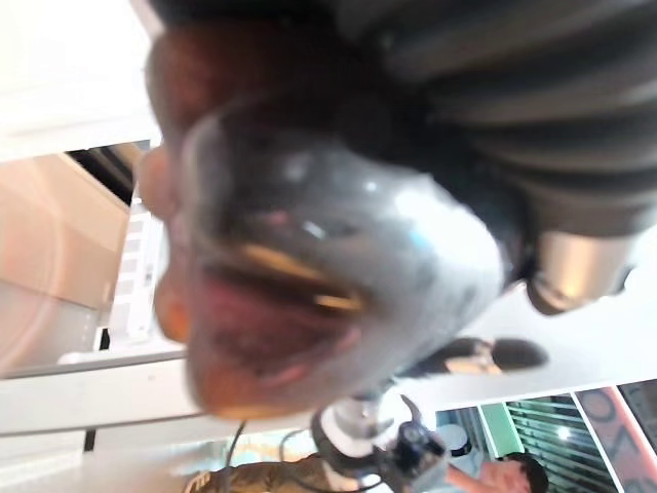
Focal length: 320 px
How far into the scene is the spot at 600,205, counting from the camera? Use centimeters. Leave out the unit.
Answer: 6.3
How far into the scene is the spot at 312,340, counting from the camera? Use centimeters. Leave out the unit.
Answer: 7.0
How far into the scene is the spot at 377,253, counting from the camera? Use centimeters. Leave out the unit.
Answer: 6.7
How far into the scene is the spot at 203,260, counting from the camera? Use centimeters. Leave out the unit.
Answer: 6.2
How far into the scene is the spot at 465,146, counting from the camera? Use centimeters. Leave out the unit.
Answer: 6.6
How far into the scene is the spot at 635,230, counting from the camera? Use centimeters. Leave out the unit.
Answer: 6.5
